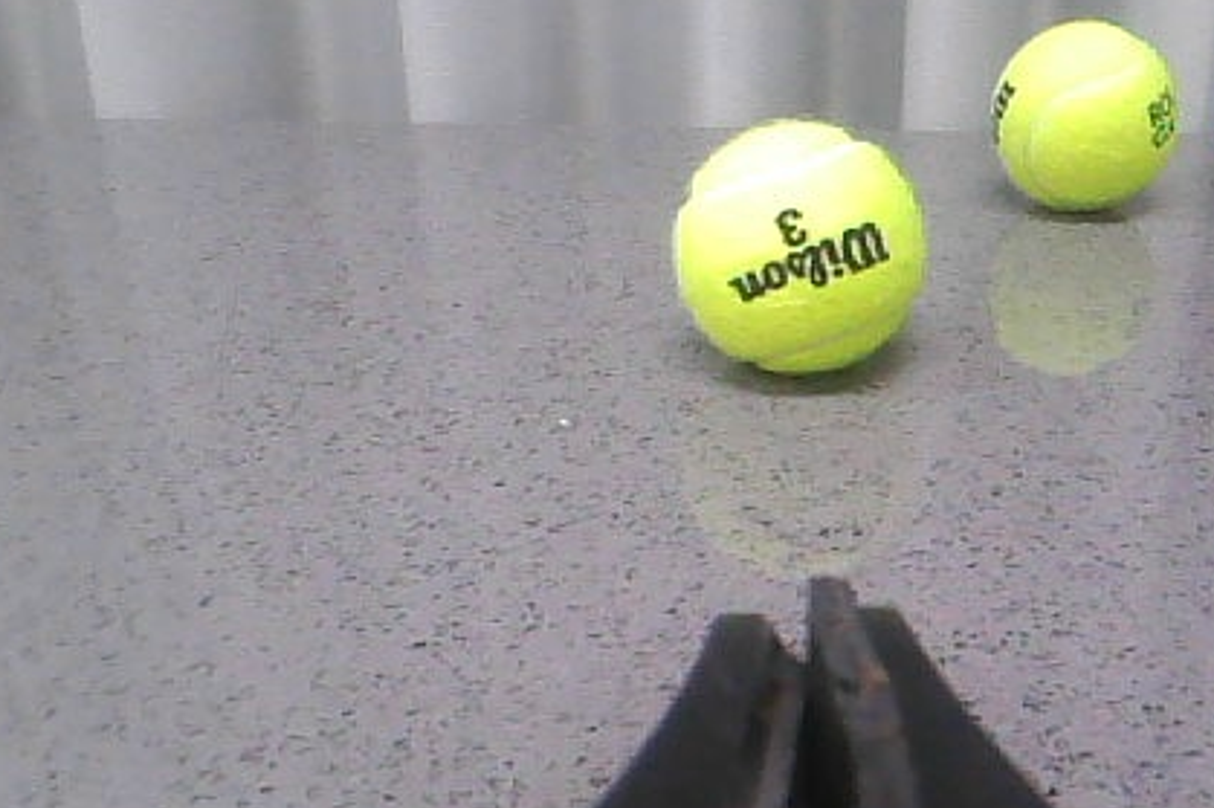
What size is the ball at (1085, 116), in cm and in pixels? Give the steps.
Real size ≈ 6.6 cm
Edges: (1085, 21), (1085, 209)
Apparent size = 209 − 21 = 188 px
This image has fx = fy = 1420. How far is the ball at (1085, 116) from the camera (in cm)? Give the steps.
Depth = focal length × real size ÷ apparent size = 1420 × 6.6 ÷ 188 = 49.9 cm
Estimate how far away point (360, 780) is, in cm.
23.8
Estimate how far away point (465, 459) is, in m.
0.348
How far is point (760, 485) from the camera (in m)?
0.334
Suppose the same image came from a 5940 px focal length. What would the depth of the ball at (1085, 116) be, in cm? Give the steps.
Depth = focal length × real size ÷ apparent size = 5940 × 6.6 ÷ 188 = 208.5 cm
